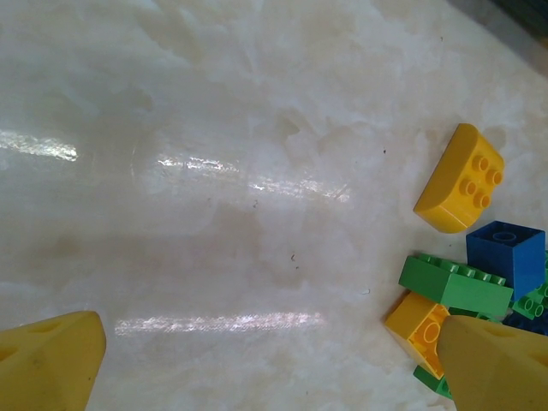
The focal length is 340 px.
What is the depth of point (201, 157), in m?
0.151
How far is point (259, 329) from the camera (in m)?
0.178
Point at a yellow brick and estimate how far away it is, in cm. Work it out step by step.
Position in the image: (468, 171)
Opposite edges: (439, 229), (487, 140)
Span in pixels = √((487 − 439)² + (229 − 140)²) = 101 px
Real span ≈ 5.9 cm
Distance from the camera = focal length × real span ÷ span in pixels = 340 × 5.9 ÷ 101 = 19.9 cm
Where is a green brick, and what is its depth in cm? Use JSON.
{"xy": [457, 286], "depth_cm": 18.8}
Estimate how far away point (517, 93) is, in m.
0.226
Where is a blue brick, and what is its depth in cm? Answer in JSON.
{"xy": [507, 250], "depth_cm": 20.8}
